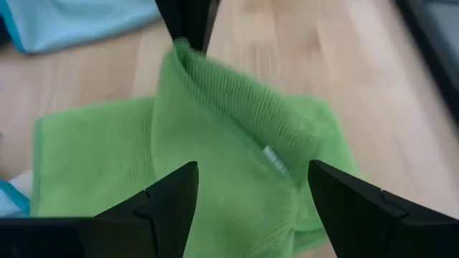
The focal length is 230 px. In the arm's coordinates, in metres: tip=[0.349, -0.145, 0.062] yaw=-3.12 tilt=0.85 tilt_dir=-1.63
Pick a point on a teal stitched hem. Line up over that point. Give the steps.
Teal stitched hem: at (15, 32)
Where the gripper would land: (242, 187)
Offset right in the image ~ -0.191 m
Offset up in the image ~ 0.132 m
Image right, in the arm's axes = (cos(yaw), sin(yaw)) = (cos(-3.12), sin(-3.12)) = (-1.000, -0.022)
Image up, in the arm's axes = (-sin(yaw), cos(yaw)) = (0.022, -1.000)
Move = offset right * image right + offset up * image up = -0.191 * (-1.000, -0.022) + 0.132 * (0.022, -1.000) = (0.194, -0.128) m
Goal = tip + move = (0.349, -0.145) + (0.194, -0.128) = (0.543, -0.273) m
Distance to move = sqrt(0.194**2 + (-0.128)**2) = 0.232 m
Already lined up (within 0.02 m)? 0.232 >= 0.02, so no
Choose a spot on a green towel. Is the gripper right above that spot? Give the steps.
Green towel: at (112, 145)
Where the gripper would land: (242, 187)
Offset right in the image ~ -0.090 m
Offset up in the image ~ 0.033 m
Image right, in the arm's axes = (cos(yaw), sin(yaw)) = (cos(-3.12), sin(-3.12)) = (-1.000, -0.022)
Image up, in the arm's axes = (-sin(yaw), cos(yaw)) = (0.022, -1.000)
Move = offset right * image right + offset up * image up = -0.090 * (-1.000, -0.022) + 0.033 * (0.022, -1.000) = (0.091, -0.031) m
Goal = tip + move = (0.349, -0.145) + (0.091, -0.031) = (0.440, -0.176) m
Distance to move = sqrt(0.091**2 + (-0.031)**2) = 0.096 m
Lined up (within 0.02 m)? 0.096 >= 0.02, so no
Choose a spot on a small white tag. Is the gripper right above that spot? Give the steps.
Small white tag: at (268, 151)
Where the gripper would land: (242, 187)
Offset right in the image ~ 0.014 m
Offset up in the image ~ 0.018 m
Image right, in the arm's axes = (cos(yaw), sin(yaw)) = (cos(-3.12), sin(-3.12)) = (-1.000, -0.022)
Image up, in the arm's axes = (-sin(yaw), cos(yaw)) = (0.022, -1.000)
Move = offset right * image right + offset up * image up = 0.014 * (-1.000, -0.022) + 0.018 * (0.022, -1.000) = (-0.014, -0.018) m
Goal = tip + move = (0.349, -0.145) + (-0.014, -0.018) = (0.335, -0.163) m
Distance to move = sqrt((-0.014)**2 + (-0.018)**2) = 0.023 m
Lined up (within 0.02 m)? 0.023 >= 0.02, so no
